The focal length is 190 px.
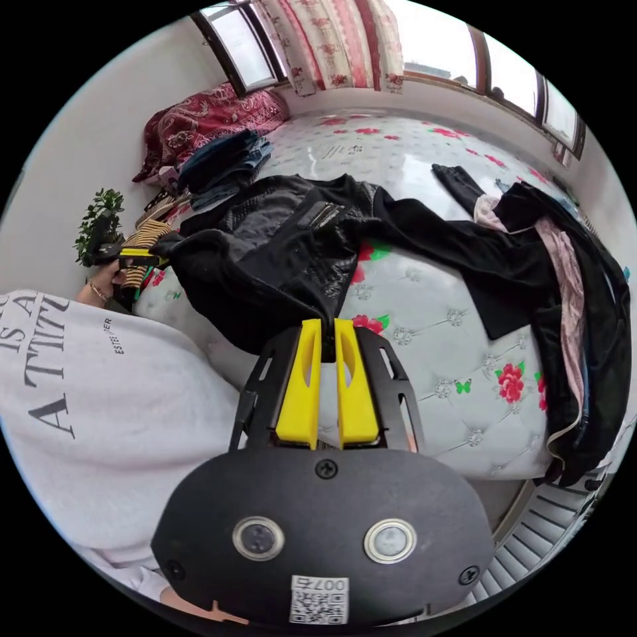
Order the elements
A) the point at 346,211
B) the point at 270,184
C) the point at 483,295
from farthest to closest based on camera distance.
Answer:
1. the point at 270,184
2. the point at 346,211
3. the point at 483,295

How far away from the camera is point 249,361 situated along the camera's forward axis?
1.171 feet

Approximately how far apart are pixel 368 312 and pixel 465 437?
0.294 metres

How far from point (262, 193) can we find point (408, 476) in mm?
713

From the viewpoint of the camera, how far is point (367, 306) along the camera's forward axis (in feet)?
1.136

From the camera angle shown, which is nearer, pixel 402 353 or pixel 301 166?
pixel 402 353

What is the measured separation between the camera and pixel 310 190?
0.474 m

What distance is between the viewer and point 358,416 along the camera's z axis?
0.212 ft

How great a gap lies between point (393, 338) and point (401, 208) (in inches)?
12.84

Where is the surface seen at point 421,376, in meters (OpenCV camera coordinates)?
(0.173, 0.087, 0.285)

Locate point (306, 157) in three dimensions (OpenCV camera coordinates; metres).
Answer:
(-0.063, -0.746, 0.634)

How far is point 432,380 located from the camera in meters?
0.279

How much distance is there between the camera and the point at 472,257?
330 millimetres

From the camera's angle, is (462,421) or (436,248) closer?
(462,421)

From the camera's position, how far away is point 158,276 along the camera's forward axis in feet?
1.815

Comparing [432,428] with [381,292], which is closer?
[432,428]

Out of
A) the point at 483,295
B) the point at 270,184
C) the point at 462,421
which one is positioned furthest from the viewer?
the point at 270,184

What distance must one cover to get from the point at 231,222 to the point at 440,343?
63.1 centimetres

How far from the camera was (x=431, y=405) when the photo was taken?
265mm

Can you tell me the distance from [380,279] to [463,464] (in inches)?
15.46

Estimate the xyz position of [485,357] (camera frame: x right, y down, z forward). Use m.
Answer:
(0.314, 0.061, 0.270)

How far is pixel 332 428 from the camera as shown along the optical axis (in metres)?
0.289

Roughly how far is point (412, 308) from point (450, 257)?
0.166 m
